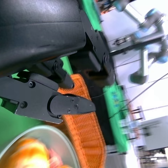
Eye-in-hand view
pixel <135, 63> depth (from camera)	173 centimeters
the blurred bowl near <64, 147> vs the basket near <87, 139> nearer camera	the blurred bowl
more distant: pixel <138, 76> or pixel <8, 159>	pixel <138, 76>
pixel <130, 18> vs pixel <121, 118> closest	pixel <121, 118>
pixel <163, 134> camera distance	118 centimeters
